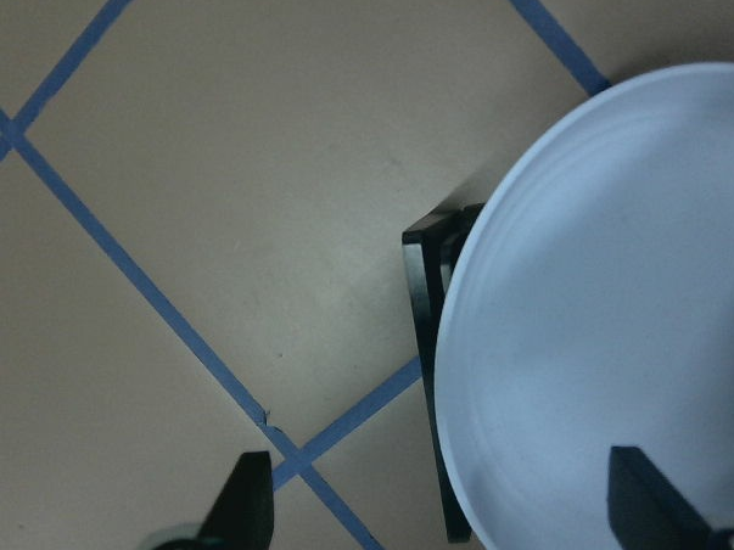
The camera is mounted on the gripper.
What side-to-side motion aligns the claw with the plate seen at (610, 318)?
right by 75 millimetres
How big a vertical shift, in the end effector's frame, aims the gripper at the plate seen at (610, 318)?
up by 26 millimetres
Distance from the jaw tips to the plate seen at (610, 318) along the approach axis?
71 millimetres
